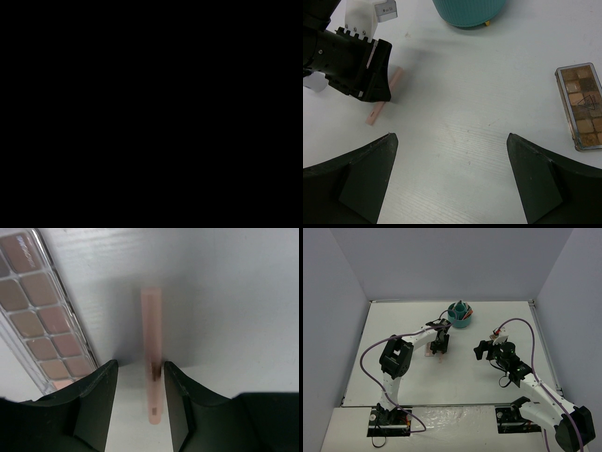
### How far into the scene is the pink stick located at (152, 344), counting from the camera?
It's roughly 13.5cm from the lens.

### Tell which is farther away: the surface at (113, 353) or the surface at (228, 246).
The surface at (113, 353), it's more distant.

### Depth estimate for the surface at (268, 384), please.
16.0cm from the camera.

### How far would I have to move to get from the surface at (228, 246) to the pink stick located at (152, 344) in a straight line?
About 7.7cm apart.

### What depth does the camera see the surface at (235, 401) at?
The depth is 3.6cm.

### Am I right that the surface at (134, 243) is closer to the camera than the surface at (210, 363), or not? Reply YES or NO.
YES

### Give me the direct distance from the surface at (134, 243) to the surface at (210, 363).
Just about 10.4cm.

